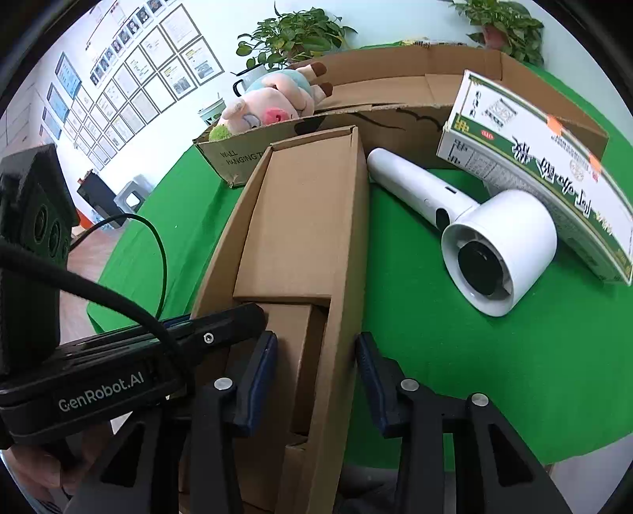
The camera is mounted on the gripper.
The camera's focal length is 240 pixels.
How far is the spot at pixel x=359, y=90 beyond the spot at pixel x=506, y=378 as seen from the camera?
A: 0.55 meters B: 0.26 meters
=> B
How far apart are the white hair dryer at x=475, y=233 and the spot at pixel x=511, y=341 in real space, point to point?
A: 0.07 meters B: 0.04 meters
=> A
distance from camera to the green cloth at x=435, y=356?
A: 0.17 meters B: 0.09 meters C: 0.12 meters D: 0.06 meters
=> C
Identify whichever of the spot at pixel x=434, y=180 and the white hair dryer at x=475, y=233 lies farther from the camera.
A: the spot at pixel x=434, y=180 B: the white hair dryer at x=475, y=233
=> A
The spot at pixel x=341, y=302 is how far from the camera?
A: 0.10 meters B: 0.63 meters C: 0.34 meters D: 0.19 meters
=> A
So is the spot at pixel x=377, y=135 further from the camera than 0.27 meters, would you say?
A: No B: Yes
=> A
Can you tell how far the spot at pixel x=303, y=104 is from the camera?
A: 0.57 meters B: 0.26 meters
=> B
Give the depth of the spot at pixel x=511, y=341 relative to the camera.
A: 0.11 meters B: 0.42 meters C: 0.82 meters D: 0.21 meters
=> A
